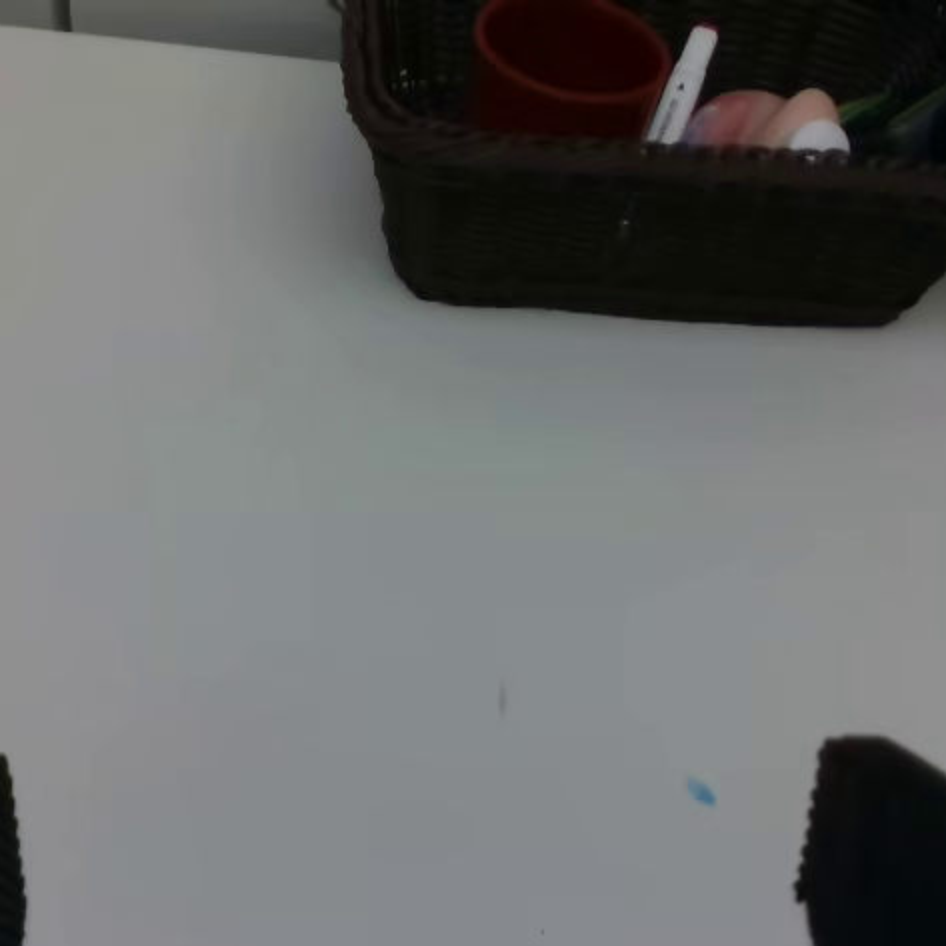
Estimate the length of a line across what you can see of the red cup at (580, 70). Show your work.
Actual span ≈ 8.4 cm
Edges: (477, 70), (669, 70)
Span in the image = 669 - 477 = 192 px
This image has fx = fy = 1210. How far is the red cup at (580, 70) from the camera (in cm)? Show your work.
Depth = focal length · actual span / span in the image = 1210 · 8.4 / 192 = 52.9 cm
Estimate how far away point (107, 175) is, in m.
0.588
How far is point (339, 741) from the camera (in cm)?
41.3
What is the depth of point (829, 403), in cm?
54.5
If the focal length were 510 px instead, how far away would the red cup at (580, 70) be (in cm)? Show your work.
Depth = focal length · actual span / span in the image = 510 · 8.4 / 192 = 22.3 cm
